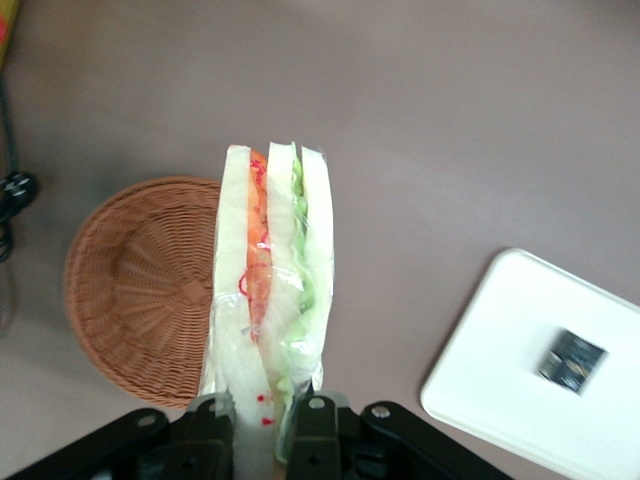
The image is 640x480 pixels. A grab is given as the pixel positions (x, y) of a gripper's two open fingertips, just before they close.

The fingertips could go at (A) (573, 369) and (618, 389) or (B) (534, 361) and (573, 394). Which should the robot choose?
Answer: B

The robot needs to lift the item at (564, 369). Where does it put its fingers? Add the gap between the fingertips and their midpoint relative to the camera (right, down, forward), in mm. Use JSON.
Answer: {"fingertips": [[555, 387], [592, 336]], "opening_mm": 90, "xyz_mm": [356, 166, 546]}

